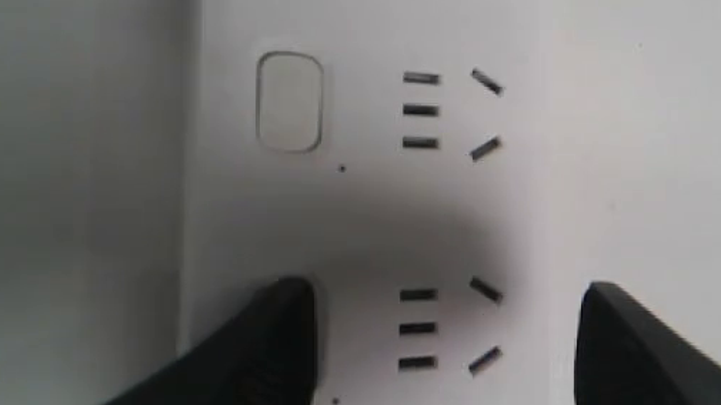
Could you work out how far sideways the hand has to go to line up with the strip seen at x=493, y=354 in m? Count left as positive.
-0.009
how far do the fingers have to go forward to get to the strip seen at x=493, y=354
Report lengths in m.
0.013
